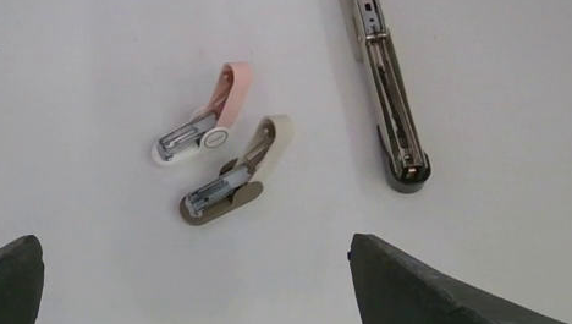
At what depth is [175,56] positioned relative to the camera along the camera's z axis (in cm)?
49.4

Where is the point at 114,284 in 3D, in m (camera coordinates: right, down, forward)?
(-0.129, 0.092, 0.378)

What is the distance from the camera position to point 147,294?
37.4 centimetres

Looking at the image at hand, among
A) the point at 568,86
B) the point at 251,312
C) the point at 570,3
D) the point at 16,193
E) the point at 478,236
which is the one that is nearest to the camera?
the point at 251,312

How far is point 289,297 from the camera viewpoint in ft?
1.22

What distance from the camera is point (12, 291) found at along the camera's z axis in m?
0.12

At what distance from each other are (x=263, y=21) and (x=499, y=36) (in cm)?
20.6

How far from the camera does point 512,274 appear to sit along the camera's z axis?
37.9cm

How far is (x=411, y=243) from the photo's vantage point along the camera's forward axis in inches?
15.42

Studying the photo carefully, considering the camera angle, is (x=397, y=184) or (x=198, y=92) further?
(x=198, y=92)

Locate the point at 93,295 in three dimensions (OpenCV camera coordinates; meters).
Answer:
(-0.144, 0.100, 0.374)

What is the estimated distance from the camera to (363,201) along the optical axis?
0.41m

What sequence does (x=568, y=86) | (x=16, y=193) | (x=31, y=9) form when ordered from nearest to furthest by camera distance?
(x=16, y=193)
(x=568, y=86)
(x=31, y=9)

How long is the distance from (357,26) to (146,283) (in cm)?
28.9

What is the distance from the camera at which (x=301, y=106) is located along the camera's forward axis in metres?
0.46

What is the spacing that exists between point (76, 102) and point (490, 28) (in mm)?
374

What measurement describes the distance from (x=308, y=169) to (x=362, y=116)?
0.07 m

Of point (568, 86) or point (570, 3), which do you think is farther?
point (570, 3)

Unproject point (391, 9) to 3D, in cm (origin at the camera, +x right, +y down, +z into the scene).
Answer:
(9.4, -14.0, 51.2)

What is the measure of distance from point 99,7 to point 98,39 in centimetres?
4.6

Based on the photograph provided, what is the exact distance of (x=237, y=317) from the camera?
0.36 metres

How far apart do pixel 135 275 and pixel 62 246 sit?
6.7cm

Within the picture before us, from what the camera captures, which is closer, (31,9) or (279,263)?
(279,263)
